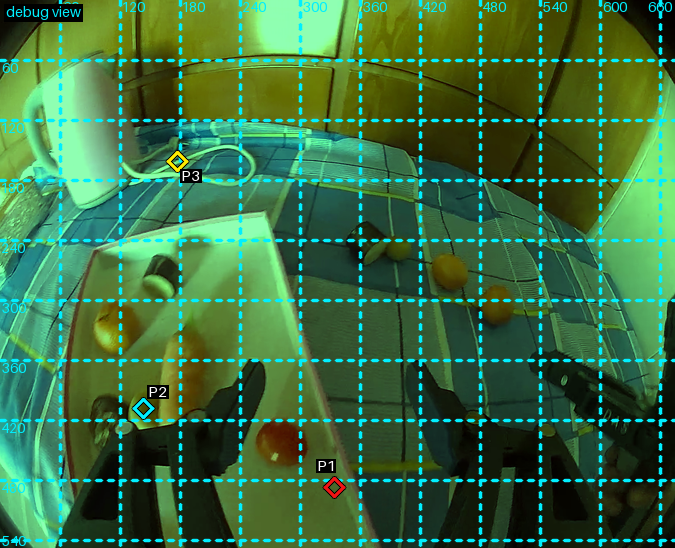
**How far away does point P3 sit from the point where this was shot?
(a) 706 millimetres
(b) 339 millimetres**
b

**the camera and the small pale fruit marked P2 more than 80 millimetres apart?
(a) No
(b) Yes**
b

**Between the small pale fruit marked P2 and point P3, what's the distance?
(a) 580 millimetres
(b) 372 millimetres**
b

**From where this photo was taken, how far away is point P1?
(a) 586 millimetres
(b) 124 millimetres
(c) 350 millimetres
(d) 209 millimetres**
b

